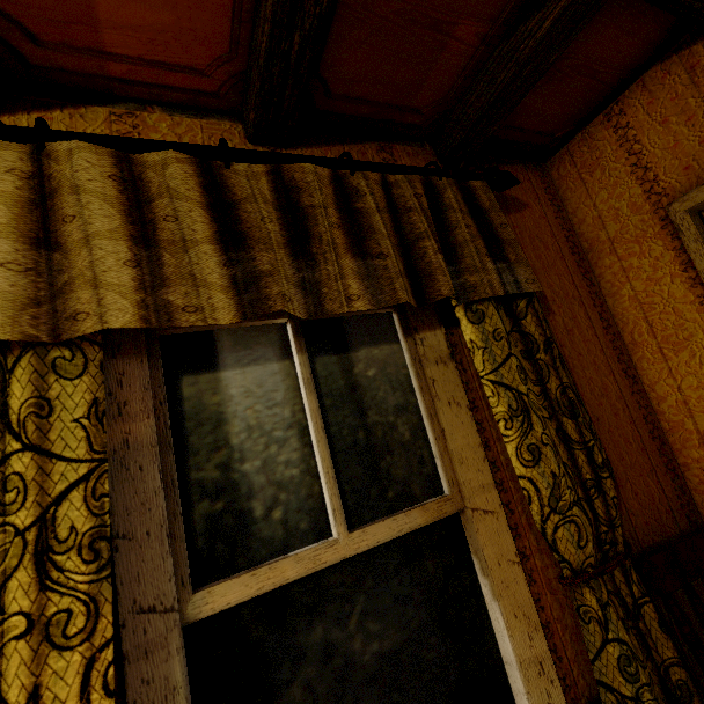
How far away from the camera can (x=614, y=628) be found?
107 centimetres

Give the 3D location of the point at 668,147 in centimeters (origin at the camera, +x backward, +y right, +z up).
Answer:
(-152, 133, 86)

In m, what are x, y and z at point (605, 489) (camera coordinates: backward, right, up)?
(-1.22, 0.84, -0.45)

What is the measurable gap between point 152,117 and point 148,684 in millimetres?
1528

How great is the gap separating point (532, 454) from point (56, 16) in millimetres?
1783

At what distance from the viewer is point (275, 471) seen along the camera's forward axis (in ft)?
3.52

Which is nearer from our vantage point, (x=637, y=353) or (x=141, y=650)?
(x=141, y=650)

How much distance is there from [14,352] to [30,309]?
9 cm

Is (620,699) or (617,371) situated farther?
(617,371)

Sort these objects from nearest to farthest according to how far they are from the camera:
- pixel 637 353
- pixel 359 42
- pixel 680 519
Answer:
pixel 359 42
pixel 680 519
pixel 637 353

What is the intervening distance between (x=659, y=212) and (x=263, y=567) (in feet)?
6.69

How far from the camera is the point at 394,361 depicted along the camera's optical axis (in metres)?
1.33

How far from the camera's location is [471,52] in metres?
1.31

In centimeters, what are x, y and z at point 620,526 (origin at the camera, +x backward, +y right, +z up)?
(-121, 88, -57)

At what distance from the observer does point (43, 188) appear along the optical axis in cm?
82

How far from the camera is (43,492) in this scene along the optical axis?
2.27ft

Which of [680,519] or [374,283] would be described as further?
[680,519]

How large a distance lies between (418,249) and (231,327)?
64 centimetres

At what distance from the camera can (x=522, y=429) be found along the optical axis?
117 cm

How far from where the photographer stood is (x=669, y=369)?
163 cm

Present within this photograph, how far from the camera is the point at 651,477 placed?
1.56m

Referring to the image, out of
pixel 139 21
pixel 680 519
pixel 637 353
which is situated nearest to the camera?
pixel 139 21

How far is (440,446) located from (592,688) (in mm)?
869
